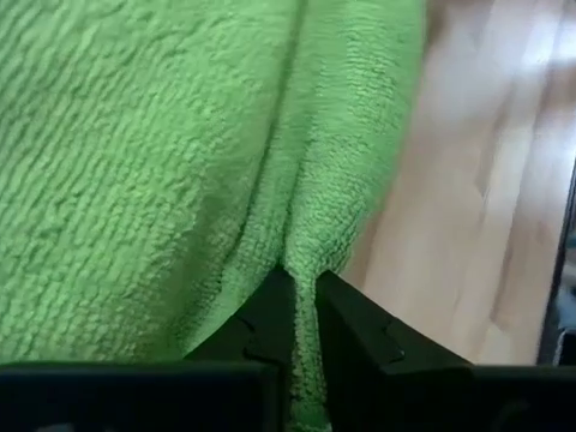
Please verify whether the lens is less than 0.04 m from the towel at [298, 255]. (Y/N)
N.
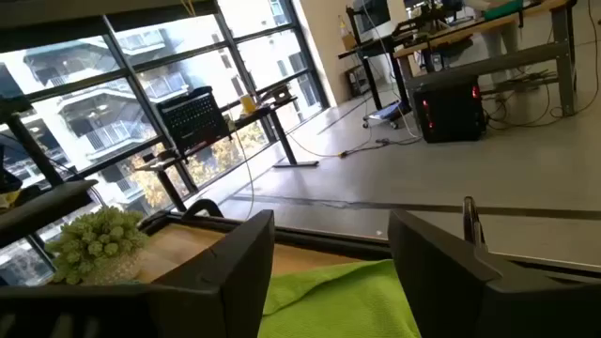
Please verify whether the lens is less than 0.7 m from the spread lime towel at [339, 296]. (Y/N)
Y.
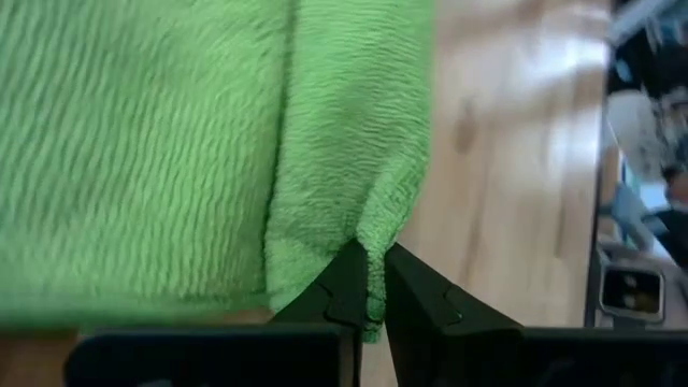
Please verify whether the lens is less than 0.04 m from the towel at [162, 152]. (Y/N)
N.
